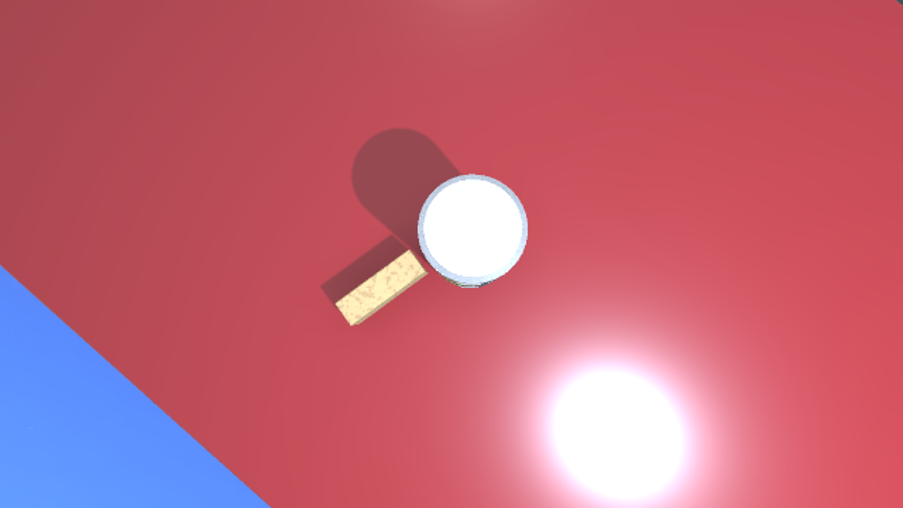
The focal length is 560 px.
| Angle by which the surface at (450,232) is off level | 0 degrees |
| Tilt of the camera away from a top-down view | 5 degrees |
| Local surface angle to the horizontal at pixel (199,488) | 90 degrees |
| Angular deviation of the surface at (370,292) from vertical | 90 degrees |
